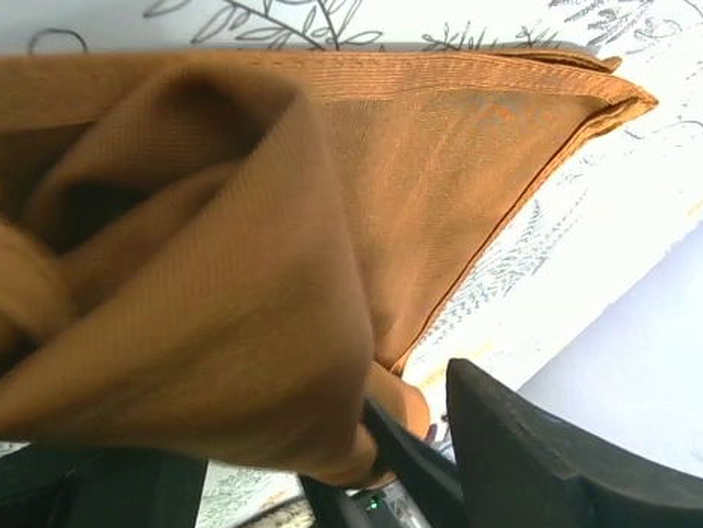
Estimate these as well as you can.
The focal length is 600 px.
Query: What's the range from the camera to the spot at pixel (493,251)? [metres]
Result: 0.231 meters
Query: From the camera's point of view, which is nearer: the napkin seen at (241,215) or the spot at pixel (330,389)?
Result: The napkin seen at (241,215)
Query: Need depth of the spot at pixel (83,521) from the camera. [metres]
Result: 0.070 meters
Query: Does the spot at pixel (277,11) appear deeper in the image than the spot at pixel (413,192)? Yes or no?
Result: No
Query: How far apart are the spot at pixel (493,251) and the napkin seen at (241,215) in real space, point to point? [metres]
Result: 0.171 meters
Query: Could you work out the distance between the spot at pixel (277,11) and the spot at pixel (330,389)? [metres]
Result: 0.063 meters
Query: For this image, determine the depth of the spot at pixel (215,164). [metres]
Result: 0.086 meters
